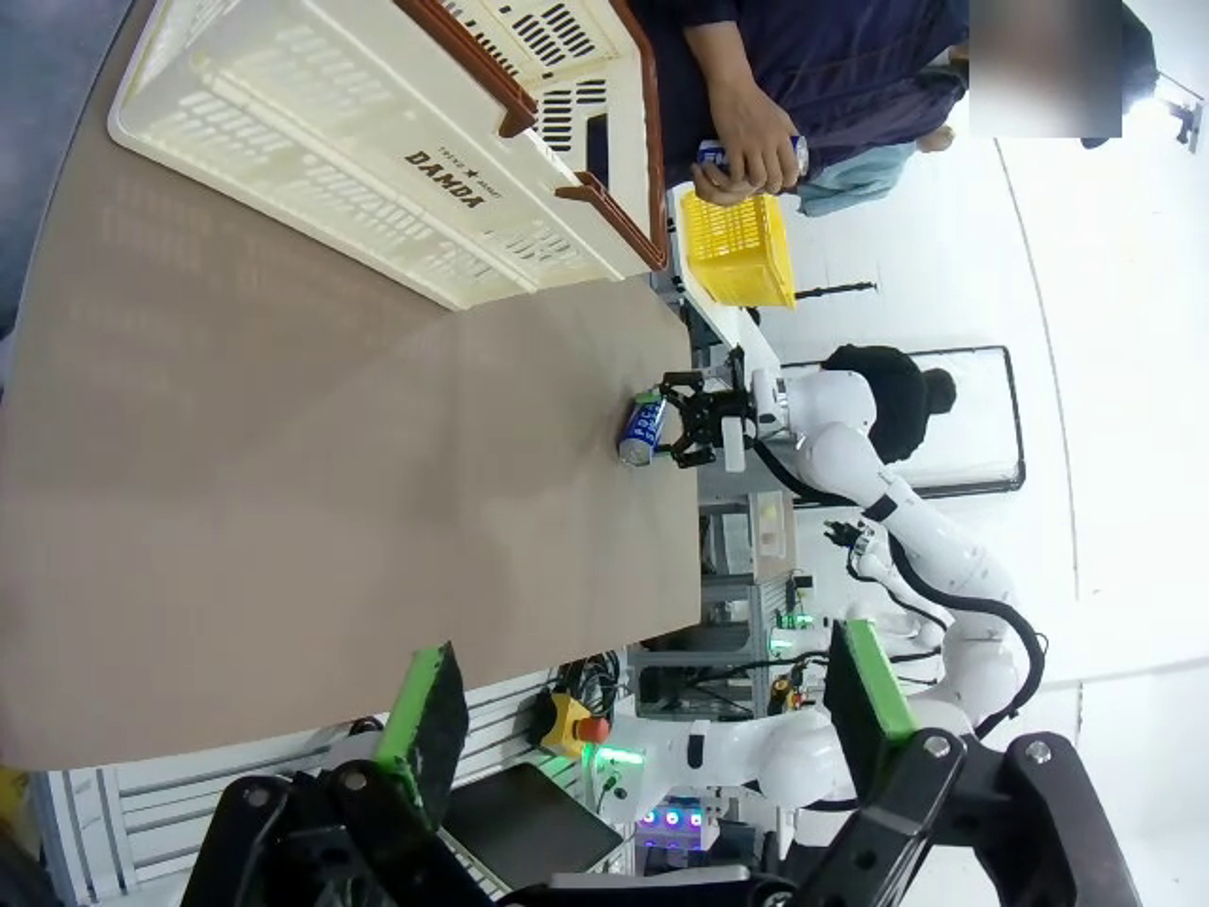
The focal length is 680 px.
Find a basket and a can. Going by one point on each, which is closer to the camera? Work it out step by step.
Basket: pixel (405, 131), depth: about 33.5 cm
Can: pixel (639, 439), depth: about 96.1 cm
Depths: 33.5 < 96.1
Closer: basket
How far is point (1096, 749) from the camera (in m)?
3.58
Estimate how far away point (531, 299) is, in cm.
76.4
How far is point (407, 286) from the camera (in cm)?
55.1
